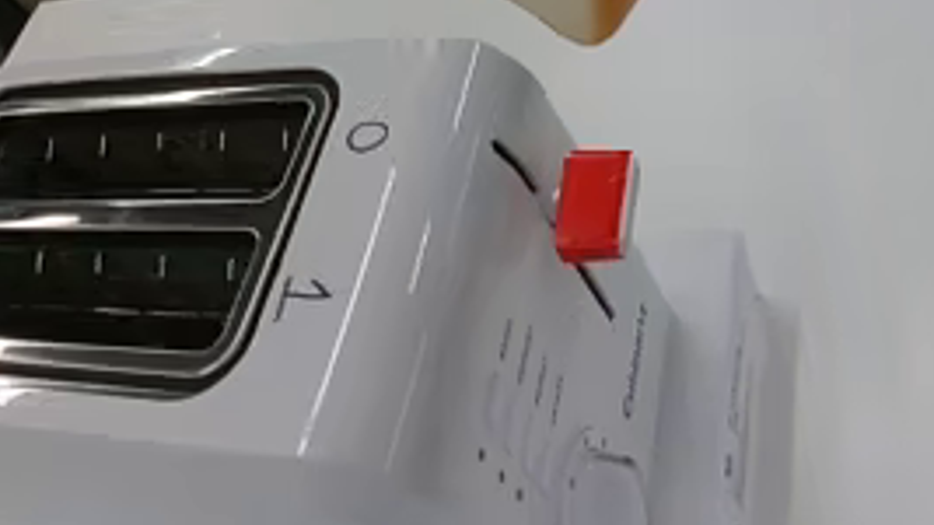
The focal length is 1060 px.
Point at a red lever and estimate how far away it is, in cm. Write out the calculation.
Pixel: (592, 208)
Edges: (557, 203), (627, 208)
Span in the image = √((627 - 557)² + (208 - 203)²) = 70 px
Actual span ≈ 2.1 cm
Depth = focal length × actual span / span in the image = 1060 × 2.1 / 70 = 31.8 cm
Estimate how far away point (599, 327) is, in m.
0.357
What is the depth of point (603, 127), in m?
0.582
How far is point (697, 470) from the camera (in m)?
0.395
